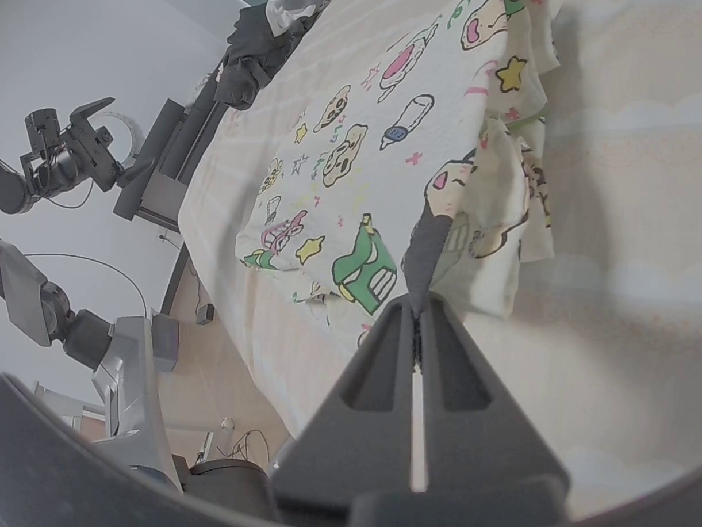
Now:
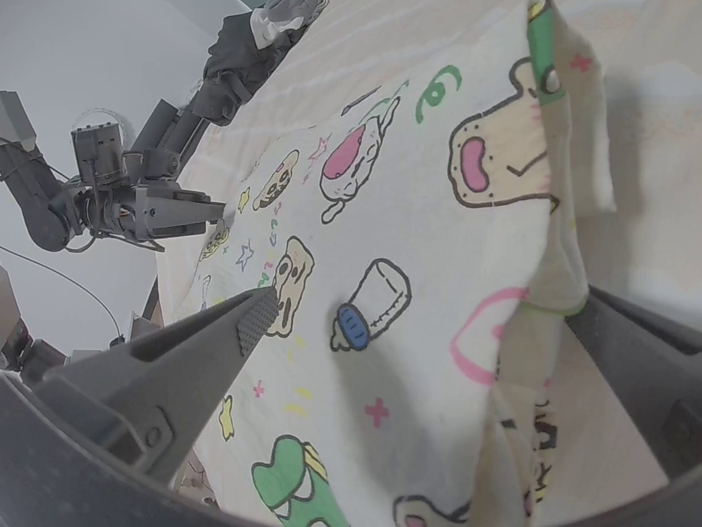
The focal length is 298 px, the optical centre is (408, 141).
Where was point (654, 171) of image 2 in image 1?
[587, 56]
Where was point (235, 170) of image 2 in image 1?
[269, 137]
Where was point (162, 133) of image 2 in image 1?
[171, 132]
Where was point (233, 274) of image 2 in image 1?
[301, 184]
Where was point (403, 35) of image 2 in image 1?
[417, 7]
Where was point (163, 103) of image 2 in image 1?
[170, 102]
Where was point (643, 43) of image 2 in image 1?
out of view
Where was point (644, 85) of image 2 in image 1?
[582, 14]
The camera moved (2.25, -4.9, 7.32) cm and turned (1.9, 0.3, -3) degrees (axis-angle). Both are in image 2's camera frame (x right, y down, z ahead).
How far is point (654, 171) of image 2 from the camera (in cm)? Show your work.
In image 1: (587, 56)
Lens distortion: too large to triangulate
Depth ≈ 8.3 cm
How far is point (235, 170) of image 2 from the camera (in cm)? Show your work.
In image 1: (269, 137)
Lens distortion: too large to triangulate
Depth ≈ 42.6 cm
